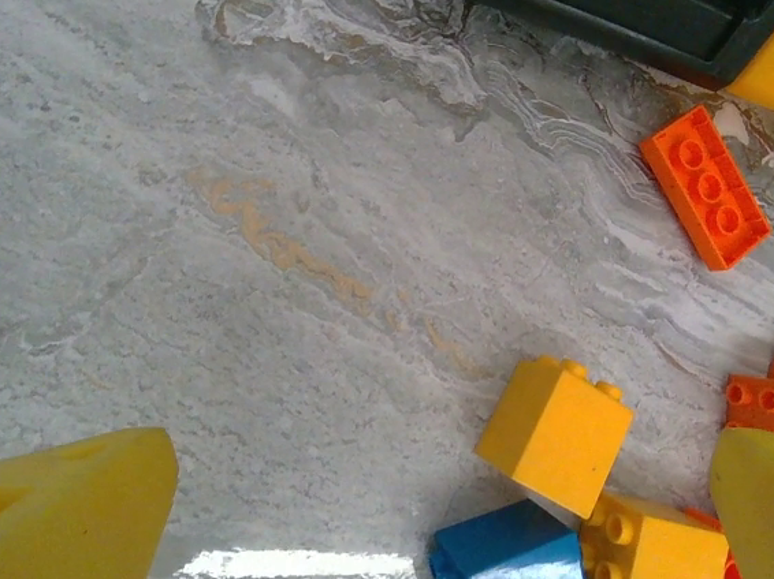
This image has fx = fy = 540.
### Is the orange brick @ x=694, y=167 the wrong answer to 'which is more to the right in this image, the orange brick @ x=694, y=167 or the yellow brick @ x=557, y=428?'
No.

### If this photo were flipped upside down, would the orange brick @ x=694, y=167 appear above the yellow brick @ x=557, y=428?
No.

### With x increasing rightward in the image, would sorting the list [the orange brick @ x=694, y=167, the yellow brick @ x=557, y=428] by descending x leave it unchanged?
Yes.

### Where, right or left, would the blue block @ x=514, y=544 be in a left-right mirrored copy of the picture?
Left.

